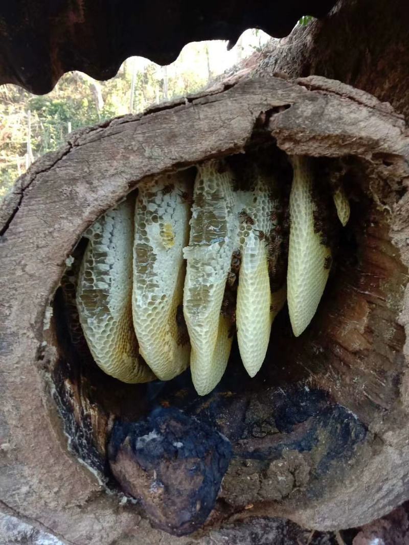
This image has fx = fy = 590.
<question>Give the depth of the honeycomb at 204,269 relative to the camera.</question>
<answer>38 centimeters</answer>
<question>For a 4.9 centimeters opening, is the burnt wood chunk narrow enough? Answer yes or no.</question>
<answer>No</answer>
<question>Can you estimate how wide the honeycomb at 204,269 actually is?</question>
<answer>19 centimeters</answer>
